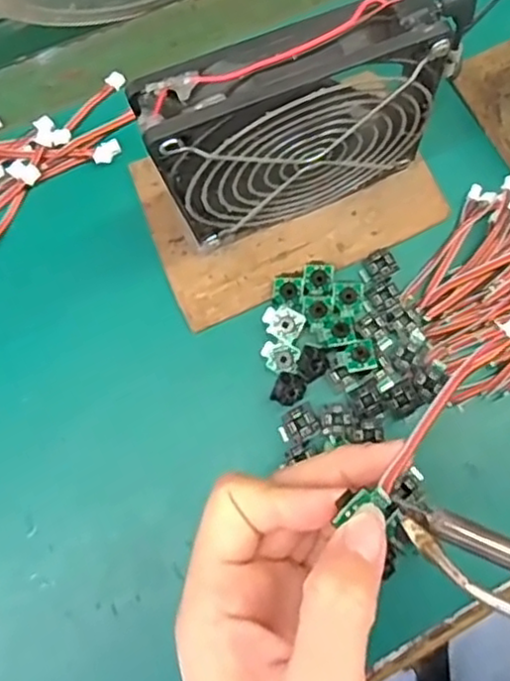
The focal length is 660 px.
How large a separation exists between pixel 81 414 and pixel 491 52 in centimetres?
28.7

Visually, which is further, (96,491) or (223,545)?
(96,491)

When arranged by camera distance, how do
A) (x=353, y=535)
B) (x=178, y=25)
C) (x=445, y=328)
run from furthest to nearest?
(x=178, y=25) > (x=445, y=328) > (x=353, y=535)

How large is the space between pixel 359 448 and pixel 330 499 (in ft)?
0.061

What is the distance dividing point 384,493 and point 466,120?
221 millimetres

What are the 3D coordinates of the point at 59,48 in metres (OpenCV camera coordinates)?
(-0.112, -0.167, 0.368)

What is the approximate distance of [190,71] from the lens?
22.3 cm

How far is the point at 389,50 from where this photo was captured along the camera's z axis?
22.0cm

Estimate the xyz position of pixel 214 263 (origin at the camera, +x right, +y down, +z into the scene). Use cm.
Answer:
(-2.0, -4.0, 33.6)

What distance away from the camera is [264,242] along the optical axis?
1.101 feet

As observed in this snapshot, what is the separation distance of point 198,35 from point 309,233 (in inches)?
5.44

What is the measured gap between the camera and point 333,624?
0.190m

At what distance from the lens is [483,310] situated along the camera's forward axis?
30.4 cm

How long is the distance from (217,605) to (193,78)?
0.166 meters

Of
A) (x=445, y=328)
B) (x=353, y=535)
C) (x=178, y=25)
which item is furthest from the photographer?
(x=178, y=25)

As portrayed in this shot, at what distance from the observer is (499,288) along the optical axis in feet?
0.991

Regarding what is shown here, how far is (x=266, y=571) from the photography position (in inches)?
8.94

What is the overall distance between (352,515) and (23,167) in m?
0.251

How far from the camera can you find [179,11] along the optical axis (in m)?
0.367

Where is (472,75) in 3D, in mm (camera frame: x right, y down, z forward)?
(123, -148, 342)

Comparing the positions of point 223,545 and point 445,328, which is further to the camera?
point 445,328

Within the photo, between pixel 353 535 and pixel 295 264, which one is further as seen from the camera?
pixel 295 264

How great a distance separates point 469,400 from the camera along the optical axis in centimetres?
31.3
